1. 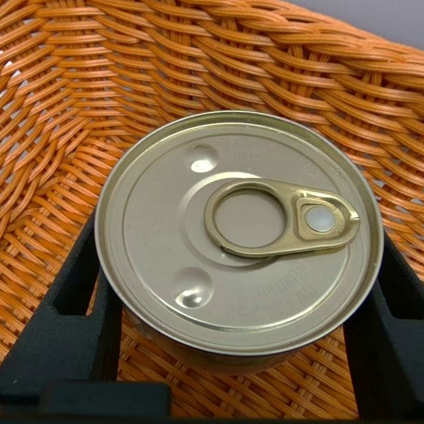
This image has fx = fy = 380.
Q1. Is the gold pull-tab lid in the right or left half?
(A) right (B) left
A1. A

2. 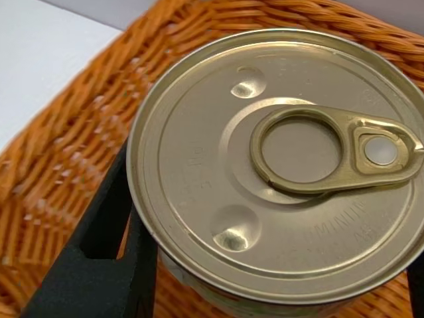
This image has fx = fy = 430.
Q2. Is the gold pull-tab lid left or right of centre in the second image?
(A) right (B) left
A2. A

